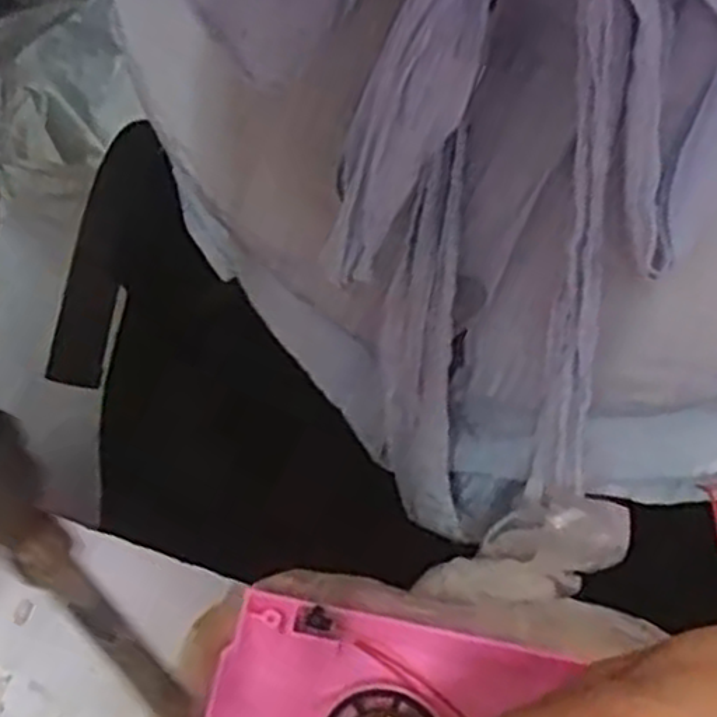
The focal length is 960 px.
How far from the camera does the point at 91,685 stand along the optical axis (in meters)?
0.254

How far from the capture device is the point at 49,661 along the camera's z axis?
0.255 m

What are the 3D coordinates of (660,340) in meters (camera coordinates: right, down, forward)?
(0.074, -0.003, 0.260)

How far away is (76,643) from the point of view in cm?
25.9

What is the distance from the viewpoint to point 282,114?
248 millimetres

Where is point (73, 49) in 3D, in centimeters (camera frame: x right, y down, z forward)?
(-24.7, -26.4, 81.3)

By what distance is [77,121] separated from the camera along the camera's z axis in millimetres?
834

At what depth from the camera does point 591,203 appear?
0.720ft

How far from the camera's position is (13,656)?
25.6cm

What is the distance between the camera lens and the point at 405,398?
0.944 feet

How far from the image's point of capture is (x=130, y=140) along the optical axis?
0.430 m

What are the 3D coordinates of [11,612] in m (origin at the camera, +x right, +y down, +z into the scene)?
(-0.102, 0.074, 0.263)
